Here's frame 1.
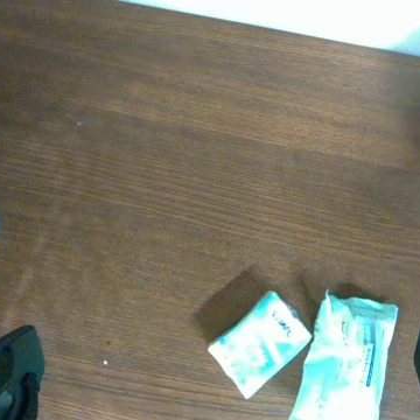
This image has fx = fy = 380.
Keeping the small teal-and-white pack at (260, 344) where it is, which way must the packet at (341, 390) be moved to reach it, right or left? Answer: left
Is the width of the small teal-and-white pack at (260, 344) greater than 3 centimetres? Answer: Yes
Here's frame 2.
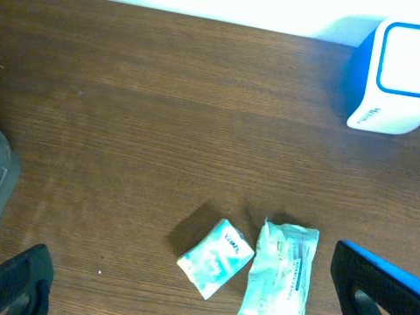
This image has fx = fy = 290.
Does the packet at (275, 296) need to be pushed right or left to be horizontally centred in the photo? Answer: left
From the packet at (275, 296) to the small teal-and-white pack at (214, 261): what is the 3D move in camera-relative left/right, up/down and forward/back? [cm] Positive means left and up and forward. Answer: 6.5, 3.2, 1.5
